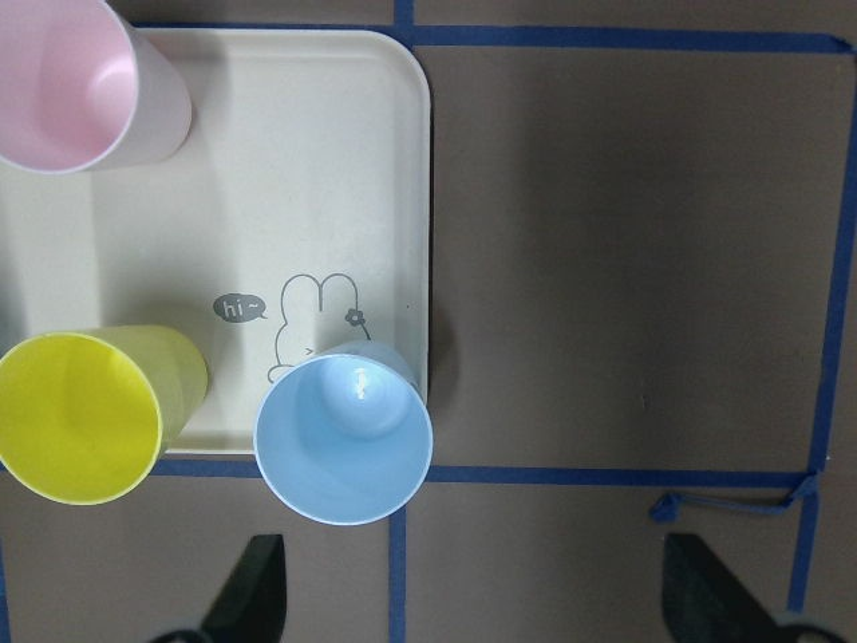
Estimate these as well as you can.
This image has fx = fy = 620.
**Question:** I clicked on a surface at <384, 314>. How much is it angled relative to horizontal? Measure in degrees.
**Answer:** 2°

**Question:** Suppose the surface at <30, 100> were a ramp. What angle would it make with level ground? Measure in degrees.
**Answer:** 81°

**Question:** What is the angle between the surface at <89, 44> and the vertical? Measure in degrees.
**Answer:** 8°

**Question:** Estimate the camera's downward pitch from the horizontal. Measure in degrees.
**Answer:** 80°

